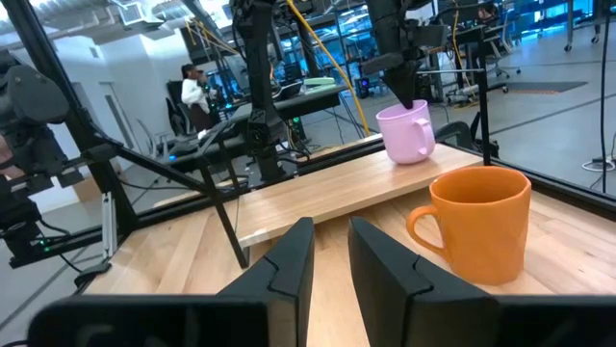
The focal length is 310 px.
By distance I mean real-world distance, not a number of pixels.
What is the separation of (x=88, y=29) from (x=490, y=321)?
5.495 m

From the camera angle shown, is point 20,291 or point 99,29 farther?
point 99,29

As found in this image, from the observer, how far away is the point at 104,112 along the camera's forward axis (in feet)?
14.249

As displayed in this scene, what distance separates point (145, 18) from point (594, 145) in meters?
5.242

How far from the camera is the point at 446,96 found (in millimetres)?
4298

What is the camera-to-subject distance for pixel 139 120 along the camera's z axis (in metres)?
4.543

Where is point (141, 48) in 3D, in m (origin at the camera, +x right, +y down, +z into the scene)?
(-2.352, -1.823, 4.450)

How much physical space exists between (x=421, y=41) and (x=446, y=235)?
0.335 meters

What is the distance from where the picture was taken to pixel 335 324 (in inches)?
12.36

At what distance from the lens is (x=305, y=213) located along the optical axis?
1.557ft

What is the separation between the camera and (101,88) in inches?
170.76

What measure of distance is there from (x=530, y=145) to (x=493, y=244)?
9.059 feet

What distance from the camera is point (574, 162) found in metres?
2.038

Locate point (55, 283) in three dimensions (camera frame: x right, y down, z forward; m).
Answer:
(-1.988, 0.863, 2.451)

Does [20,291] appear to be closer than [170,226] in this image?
No

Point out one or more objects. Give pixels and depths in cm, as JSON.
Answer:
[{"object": "orange mug", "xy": [476, 224], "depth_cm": 28.4}]

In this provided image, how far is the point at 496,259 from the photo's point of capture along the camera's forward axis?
29.3 cm

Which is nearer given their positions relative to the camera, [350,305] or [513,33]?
[350,305]
